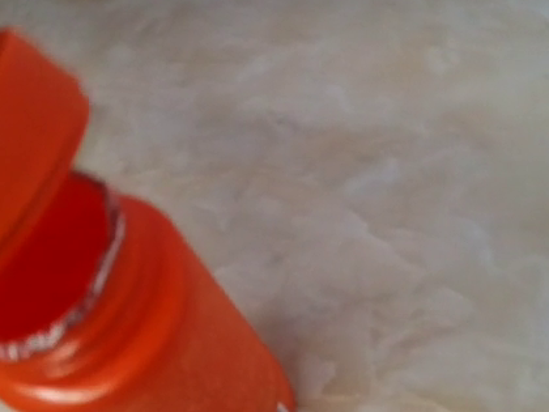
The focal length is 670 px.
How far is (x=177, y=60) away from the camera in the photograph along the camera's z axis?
30.4 cm

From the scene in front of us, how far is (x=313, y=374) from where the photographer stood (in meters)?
0.200

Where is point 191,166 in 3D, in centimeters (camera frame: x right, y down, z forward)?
(-3.3, -1.6, 26.4)

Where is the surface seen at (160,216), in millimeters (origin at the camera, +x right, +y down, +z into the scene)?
(-23, 2, 135)

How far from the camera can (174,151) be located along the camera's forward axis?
0.271 m

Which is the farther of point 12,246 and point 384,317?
point 384,317

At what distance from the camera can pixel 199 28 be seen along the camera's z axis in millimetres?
313

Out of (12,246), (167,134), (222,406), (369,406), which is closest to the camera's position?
(12,246)

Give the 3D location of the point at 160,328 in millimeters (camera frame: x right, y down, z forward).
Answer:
(-21, 23, 122)

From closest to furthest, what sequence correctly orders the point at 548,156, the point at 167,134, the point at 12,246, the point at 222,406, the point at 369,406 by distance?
the point at 12,246 → the point at 222,406 → the point at 369,406 → the point at 548,156 → the point at 167,134

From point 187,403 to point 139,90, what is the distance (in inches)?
7.67

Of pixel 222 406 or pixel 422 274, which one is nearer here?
pixel 222 406

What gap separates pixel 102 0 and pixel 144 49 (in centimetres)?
6.2

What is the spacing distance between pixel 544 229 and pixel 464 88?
6.8cm

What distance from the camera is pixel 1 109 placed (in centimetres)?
9.4

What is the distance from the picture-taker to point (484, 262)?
205mm

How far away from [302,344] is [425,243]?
52 millimetres

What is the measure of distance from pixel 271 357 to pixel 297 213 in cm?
6.7

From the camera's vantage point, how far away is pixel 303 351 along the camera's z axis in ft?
0.674

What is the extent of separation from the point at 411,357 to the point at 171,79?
0.556ft

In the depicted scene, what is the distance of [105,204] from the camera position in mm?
122

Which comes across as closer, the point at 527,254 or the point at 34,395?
the point at 34,395

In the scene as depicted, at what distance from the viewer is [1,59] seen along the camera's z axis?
0.099m
